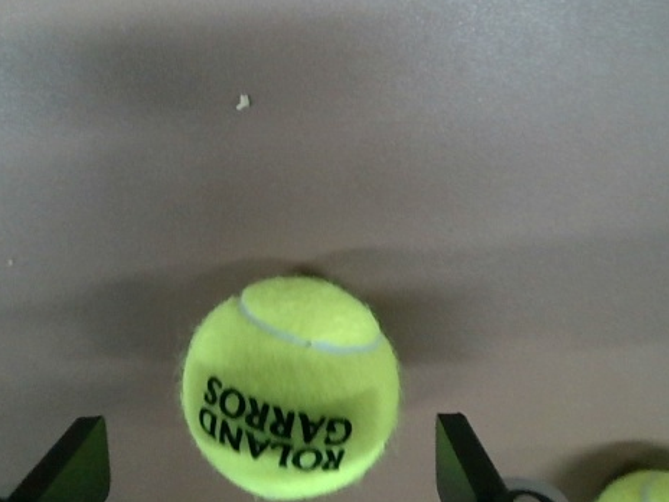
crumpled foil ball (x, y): crumpled foil ball not found
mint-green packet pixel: no mint-green packet in this image
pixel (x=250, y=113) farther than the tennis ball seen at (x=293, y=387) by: 30 millimeters
